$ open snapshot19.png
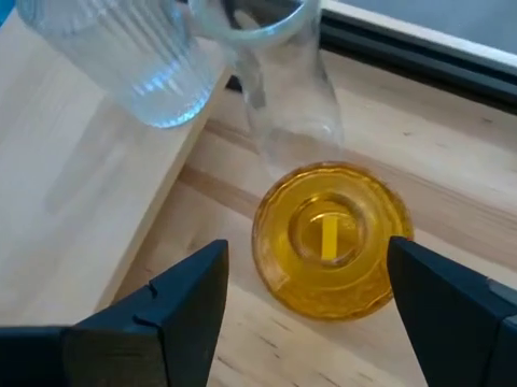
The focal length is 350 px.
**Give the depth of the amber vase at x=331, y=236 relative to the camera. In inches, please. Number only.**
5.6

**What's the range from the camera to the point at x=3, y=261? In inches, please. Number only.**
9.0

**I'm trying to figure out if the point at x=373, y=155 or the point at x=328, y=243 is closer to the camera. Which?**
point at x=328, y=243

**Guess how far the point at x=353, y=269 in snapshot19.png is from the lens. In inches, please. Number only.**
5.4

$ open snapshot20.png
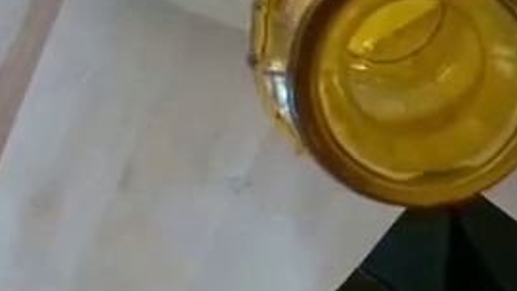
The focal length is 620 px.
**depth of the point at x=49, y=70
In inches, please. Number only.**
9.9

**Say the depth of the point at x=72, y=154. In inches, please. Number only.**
10.3

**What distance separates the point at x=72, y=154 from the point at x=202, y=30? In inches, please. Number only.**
2.8

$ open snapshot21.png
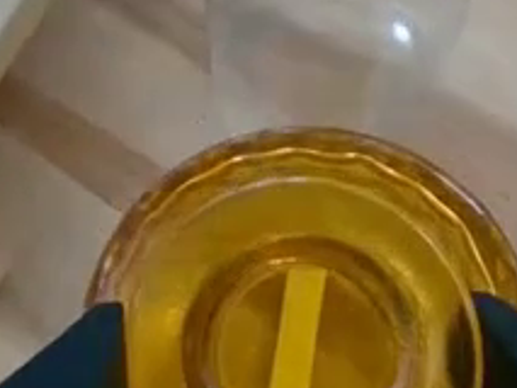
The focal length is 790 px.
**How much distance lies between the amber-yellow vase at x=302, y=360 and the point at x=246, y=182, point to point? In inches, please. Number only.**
1.1

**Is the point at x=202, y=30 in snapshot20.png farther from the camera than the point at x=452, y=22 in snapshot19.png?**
no

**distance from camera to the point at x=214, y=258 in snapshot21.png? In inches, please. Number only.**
4.7

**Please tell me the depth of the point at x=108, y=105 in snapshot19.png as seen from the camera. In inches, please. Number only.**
9.5

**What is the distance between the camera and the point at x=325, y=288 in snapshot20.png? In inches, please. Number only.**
10.5

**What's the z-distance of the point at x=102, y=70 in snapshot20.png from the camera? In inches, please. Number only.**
9.8

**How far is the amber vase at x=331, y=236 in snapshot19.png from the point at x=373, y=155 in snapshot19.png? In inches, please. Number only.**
4.6

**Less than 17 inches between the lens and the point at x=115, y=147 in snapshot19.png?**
yes

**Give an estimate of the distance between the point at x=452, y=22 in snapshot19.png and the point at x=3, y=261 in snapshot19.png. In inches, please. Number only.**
54.6

